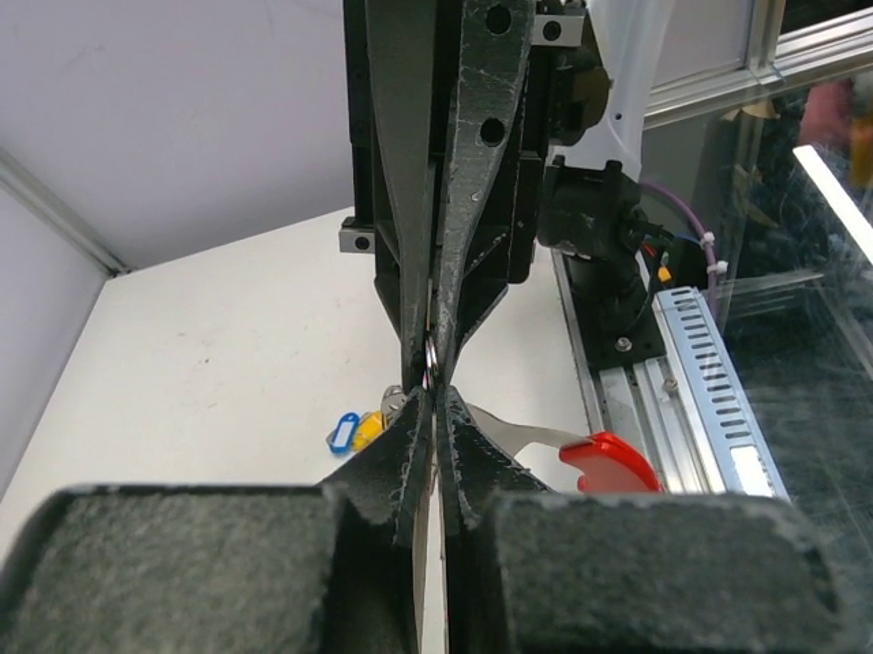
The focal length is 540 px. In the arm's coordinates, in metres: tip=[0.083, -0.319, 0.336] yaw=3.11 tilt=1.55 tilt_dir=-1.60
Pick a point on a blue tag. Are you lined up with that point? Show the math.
Blue tag: pixel (344, 435)
Where the gripper would land, going straight down: (580, 617)
Error right in the picture ≈ -0.204 m
Error up in the picture ≈ 0.172 m
Picture right, in the arm's axes = (cos(yaw), sin(yaw)) = (cos(3.11), sin(3.11)) = (-1.000, 0.032)
Picture up, in the arm's axes = (-sin(yaw), cos(yaw)) = (-0.032, -1.000)
Move = error right × picture right + error up × picture up = -0.204 × (-1.000, 0.032) + 0.172 × (-0.032, -1.000) = (0.198, -0.179) m
Goal = tip + move = (0.083, -0.319) + (0.198, -0.179) = (0.281, -0.498) m
Length of the move = √(0.198² + (-0.179)²) = 0.267 m
Lined up (within 0.02 m)? 0.267 ≥ 0.02, so no
